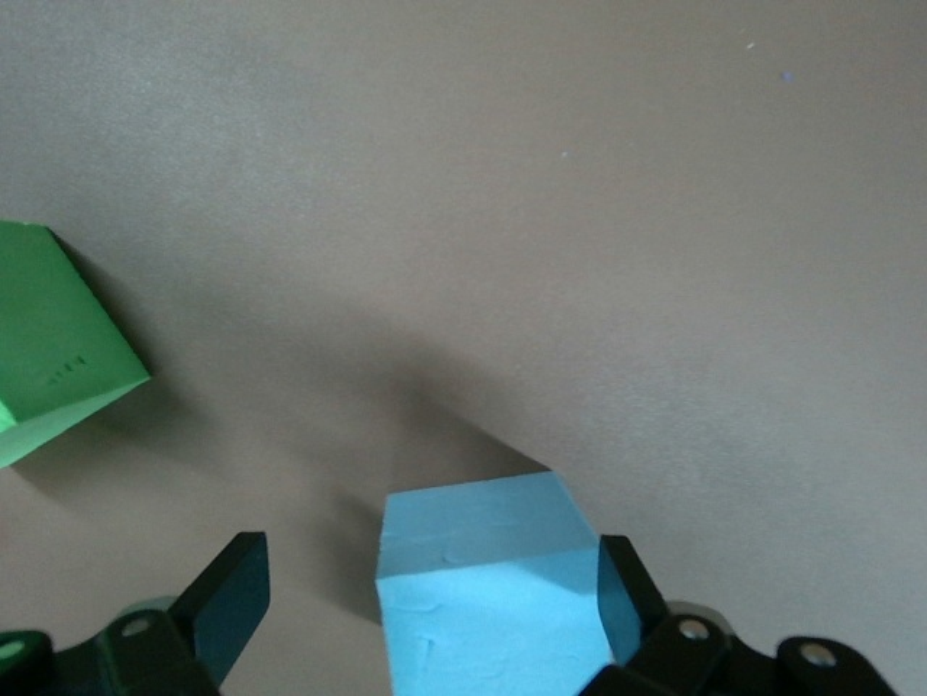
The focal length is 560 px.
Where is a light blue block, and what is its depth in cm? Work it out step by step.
Pixel: (487, 569)
Edges: (382, 604), (596, 579)
Size in pixels = sqrt((596 - 382)^2 + (604 - 579)^2) = 215 px
True size ≈ 5.7 cm
Distance from the camera = focal length * true size / size in pixels = 560 * 5.7 / 215 = 14.8 cm
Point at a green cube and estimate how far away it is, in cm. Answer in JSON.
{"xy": [68, 363], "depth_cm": 15.5}
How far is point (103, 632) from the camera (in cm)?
10.3
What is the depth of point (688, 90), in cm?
18.9
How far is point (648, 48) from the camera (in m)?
0.186
